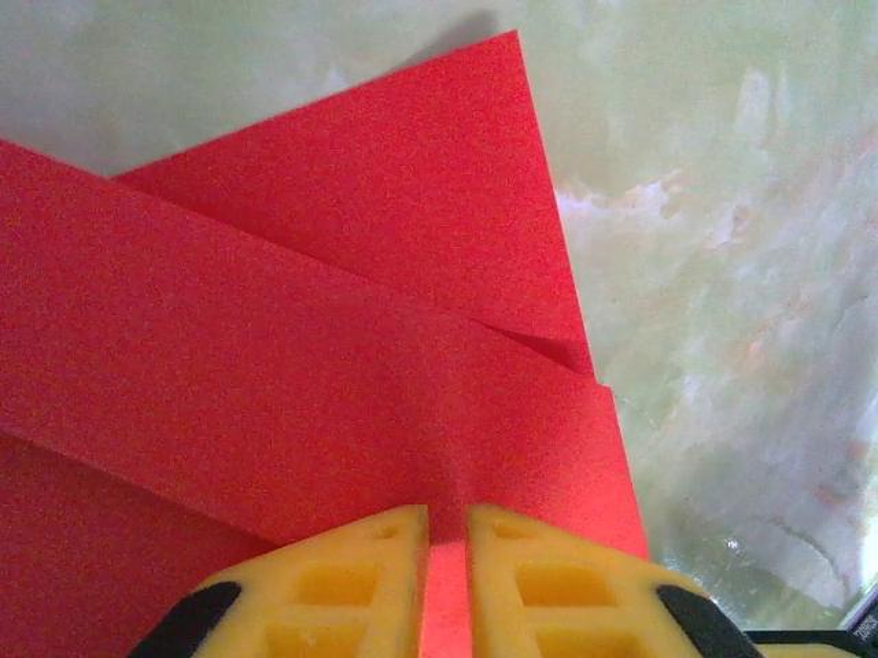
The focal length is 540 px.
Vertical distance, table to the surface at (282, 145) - 0 millimeters
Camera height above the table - 66 millimeters
